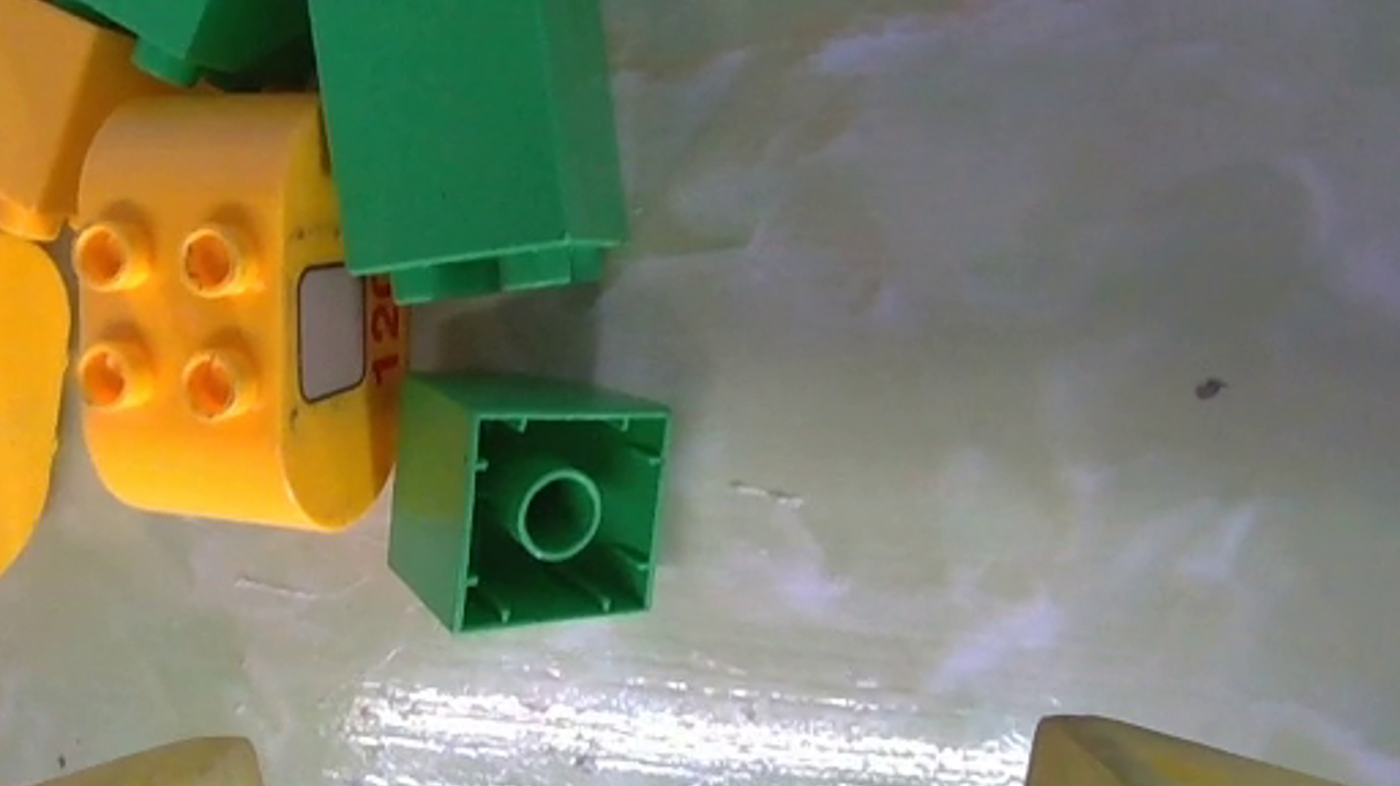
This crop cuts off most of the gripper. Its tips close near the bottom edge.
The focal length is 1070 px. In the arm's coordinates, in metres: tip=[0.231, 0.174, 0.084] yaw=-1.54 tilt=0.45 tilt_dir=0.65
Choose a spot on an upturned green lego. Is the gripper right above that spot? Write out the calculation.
Upturned green lego: pixel (530, 503)
Where the gripper would land: (769, 562)
Gap right in the image: about -0.034 m
Gap up in the image: about 0.011 m
Image right, in the arm's axes = (cos(yaw), sin(yaw)) = (cos(-1.54), sin(-1.54)) = (0.031, -1.000)
Image up, in the arm's axes = (-sin(yaw), cos(yaw)) = (1.000, 0.031)
Move = gap right * image right + gap up * image up = -0.034 * (0.031, -1.000) + 0.011 * (1.000, 0.031) = (0.010, 0.034) m
Goal = tip + move = (0.231, 0.174) + (0.010, 0.034) = (0.241, 0.208) m
Distance to move = sqrt(0.010^2 + 0.034^2) = 0.035 m
Lined up (within 0.02 m)? 0.035 >= 0.02, so no
